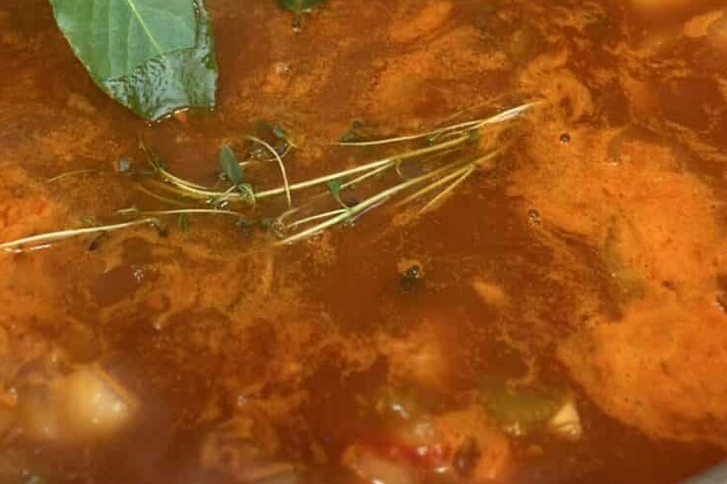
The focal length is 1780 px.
Guess the length of the diced potato seen at (79, 408). Answer in centimeters. Answer: Estimated 2.7 centimeters.
The thyme sprig seen at (312, 197) is how far from the diced potato seen at (79, 408)? Answer in centimeters. Answer: approx 7.6 centimeters
Give the depth of the diced potato seen at (79, 408) relative to the camera. Answer in centimeters. Answer: The depth is 40.3 centimeters.
